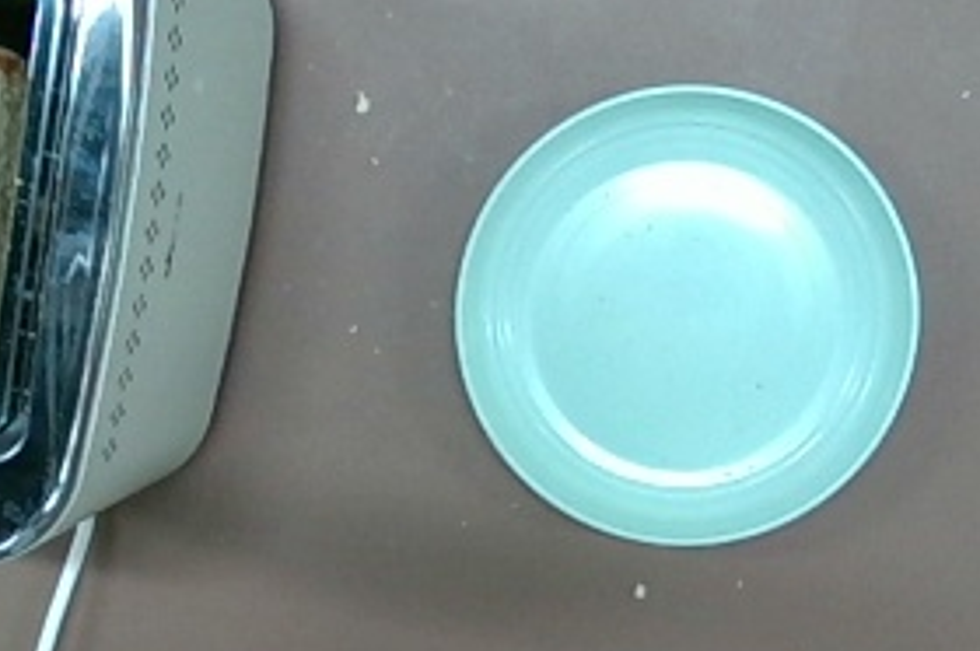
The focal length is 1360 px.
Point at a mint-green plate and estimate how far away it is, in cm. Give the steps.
Pixel: (691, 313)
Opposite edges: (453, 316), (918, 316)
Size in the image = 918 - 453 = 465 px
Actual size ≈ 20.0 cm
Distance = focal length · actual size / size in the image = 1360 · 20.0 / 465 = 58.5 cm
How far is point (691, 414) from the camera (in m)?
0.607
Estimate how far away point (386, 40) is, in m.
0.600
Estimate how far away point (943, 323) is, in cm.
60.2
